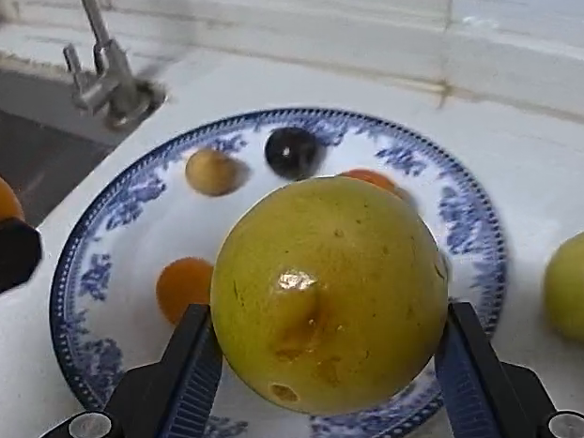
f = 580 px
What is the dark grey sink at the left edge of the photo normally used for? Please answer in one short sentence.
It is normally used for washing items such as dishes and food.

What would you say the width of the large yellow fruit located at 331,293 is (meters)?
Somewhere near 0.043 meters.

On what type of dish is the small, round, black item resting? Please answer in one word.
Plate

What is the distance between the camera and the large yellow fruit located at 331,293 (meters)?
That's 0.089 meters.

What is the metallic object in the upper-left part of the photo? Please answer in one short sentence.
It is a faucet.

